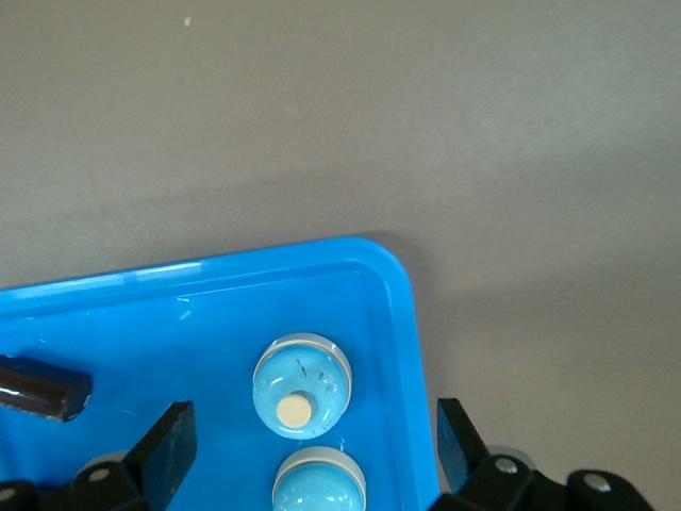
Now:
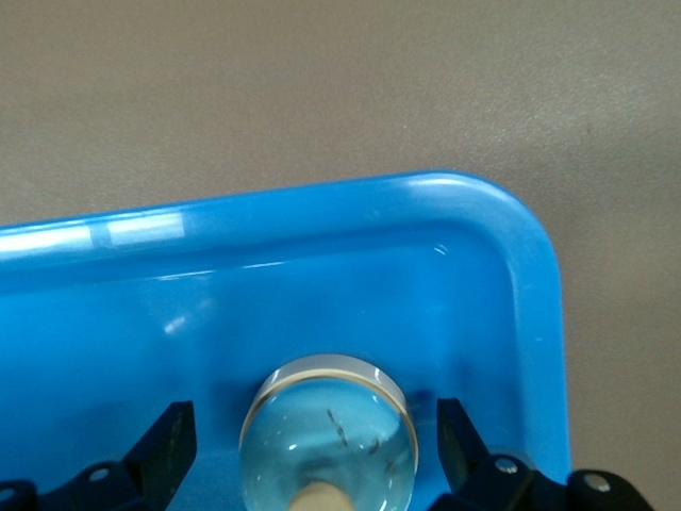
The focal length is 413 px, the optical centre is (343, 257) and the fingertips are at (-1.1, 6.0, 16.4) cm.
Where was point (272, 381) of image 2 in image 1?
[271, 347]
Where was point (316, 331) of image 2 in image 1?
[294, 319]
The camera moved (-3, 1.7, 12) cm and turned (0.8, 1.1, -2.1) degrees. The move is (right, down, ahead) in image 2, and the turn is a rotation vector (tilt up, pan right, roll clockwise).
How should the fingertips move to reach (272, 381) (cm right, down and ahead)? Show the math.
Same point in image 1: (271, 347)
Lens distortion: small
Without the rotation = (271, 347) rotated by (-0.8, -1.1, 2.1) degrees = (259, 351)
Parallax in y = 351 - 381 = -30 px
Pixels from centre = 351 - 257 = 94 px
Depth = (focal length × move down - pixels from centre × move ahead) / parallax = (413 × 1.7 - 94 × 12) / (-30) = (702.1 - 1128) / (-30) = -425.9 / (-30) = 14.2 cm
Right of the camera = (x - centre x) × depth / focal length = (272 - 343) × 14.2 / 413 = -2.4 cm
Down from the camera = (y - centre y) × depth / focal length = (381 - 257) × 14.2 / 413 = 4.3 cm
Offset = (right, down, depth) - fingertips = (-2.4, 4.3, 14.2) - (-1.1, 6.0, 16.4) = (-1.3, -1.7, -2.2) cm
Between the fingers? no
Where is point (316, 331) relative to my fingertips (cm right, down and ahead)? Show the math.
Same point in image 1: (294, 319)
Lens distortion: small
Without the rotation = (294, 319) rotated by (-0.8, -1.1, 2.1) degrees = (283, 323)
Parallax in x = 283 - 316 = -33 px
Pixels from centre = 283 - 343 = -60 px
Depth = (focal length × move right - pixels from centre × move ahead) / parallax = (413 × (-3) - (-60) × 12) / (-33) = (-1239 - (-720)) / (-33) = -519 / (-33) = 15.7 cm
Right of the camera = (x - centre x) × depth / focal length = (316 - 343) × 15.7 / 413 = -1.0 cm
Down from the camera = (y - centre y) × depth / focal length = (331 - 257) × 15.7 / 413 = 2.8 cm
Offset = (right, down, depth) - fingertips = (-1.0, 2.8, 15.7) - (-1.1, 6.0, 16.4) = (0.1, -3.2, -0.7) cm
Between the fingers? no
